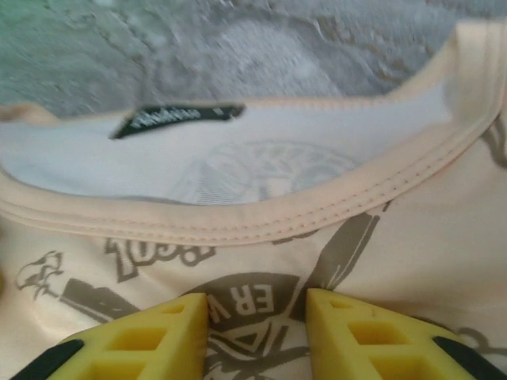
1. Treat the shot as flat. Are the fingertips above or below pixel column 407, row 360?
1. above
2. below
1
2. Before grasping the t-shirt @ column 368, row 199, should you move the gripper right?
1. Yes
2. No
1
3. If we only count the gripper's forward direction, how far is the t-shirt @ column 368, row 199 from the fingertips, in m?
0.007 m
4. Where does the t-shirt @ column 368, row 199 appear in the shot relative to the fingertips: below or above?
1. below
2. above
2
